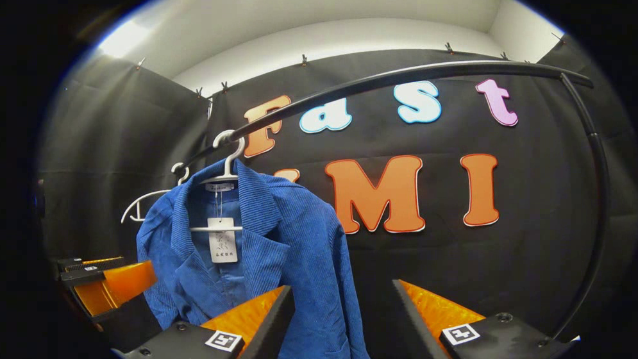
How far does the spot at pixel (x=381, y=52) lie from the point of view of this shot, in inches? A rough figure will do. I'd estimate 34 in.
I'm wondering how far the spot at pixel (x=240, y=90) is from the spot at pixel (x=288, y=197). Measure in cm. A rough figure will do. roughly 103 cm
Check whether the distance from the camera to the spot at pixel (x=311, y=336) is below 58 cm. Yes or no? yes
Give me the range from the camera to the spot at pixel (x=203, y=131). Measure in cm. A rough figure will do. Estimated at 107 cm.
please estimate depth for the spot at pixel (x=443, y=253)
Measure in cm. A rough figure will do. 63 cm from the camera.
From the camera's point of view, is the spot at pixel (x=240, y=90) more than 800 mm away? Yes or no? yes
